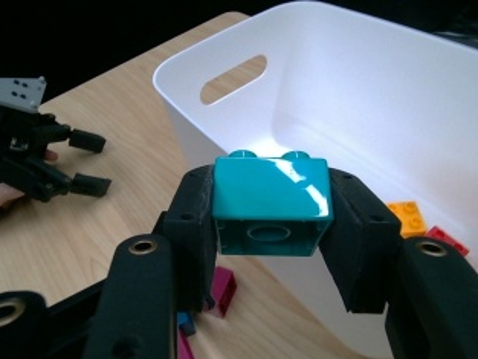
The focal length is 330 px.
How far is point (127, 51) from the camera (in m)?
0.816
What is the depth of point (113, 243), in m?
0.338
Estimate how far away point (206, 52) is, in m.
0.288
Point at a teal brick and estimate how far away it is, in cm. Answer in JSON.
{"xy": [269, 206], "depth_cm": 9.3}
